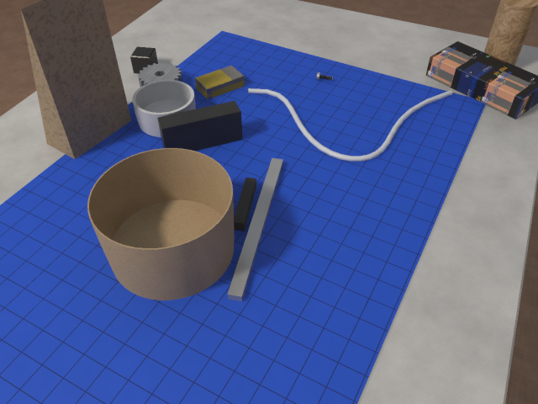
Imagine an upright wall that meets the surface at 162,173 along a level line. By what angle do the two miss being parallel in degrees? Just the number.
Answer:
2
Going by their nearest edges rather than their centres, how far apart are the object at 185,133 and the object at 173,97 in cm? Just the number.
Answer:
1.2
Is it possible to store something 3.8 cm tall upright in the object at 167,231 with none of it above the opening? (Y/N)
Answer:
Y
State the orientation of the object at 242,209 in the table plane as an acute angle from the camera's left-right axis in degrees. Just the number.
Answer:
80
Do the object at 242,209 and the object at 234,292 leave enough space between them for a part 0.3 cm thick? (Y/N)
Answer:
Y
